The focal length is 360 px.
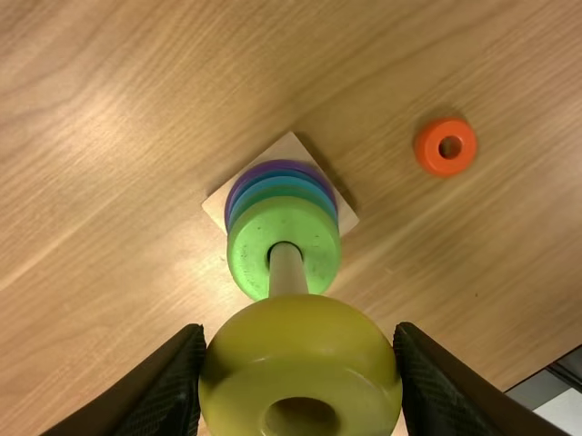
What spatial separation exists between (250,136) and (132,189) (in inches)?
3.88

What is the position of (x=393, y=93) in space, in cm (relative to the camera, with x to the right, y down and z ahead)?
(7.3, -9.1, 26.2)

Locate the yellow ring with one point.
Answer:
(299,327)

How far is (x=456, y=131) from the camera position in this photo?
0.250 m

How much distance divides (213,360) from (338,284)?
224mm

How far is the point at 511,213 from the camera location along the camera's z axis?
288 millimetres

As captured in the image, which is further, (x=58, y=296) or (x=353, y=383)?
(x=58, y=296)

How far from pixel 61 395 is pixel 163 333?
11.0 cm

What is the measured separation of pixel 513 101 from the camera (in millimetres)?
268

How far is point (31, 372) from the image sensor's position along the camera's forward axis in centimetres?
30.0

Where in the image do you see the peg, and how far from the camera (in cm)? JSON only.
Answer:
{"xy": [289, 272], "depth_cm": 13.3}

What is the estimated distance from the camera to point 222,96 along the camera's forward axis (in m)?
0.257

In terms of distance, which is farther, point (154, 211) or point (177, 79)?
point (154, 211)

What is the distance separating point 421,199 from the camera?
0.924 ft

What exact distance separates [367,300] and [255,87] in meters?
0.191

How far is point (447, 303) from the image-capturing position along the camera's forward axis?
0.995ft

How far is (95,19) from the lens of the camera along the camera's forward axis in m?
0.241

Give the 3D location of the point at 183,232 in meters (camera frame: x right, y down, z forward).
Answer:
(-0.087, 0.012, 0.279)

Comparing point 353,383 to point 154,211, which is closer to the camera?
point 353,383
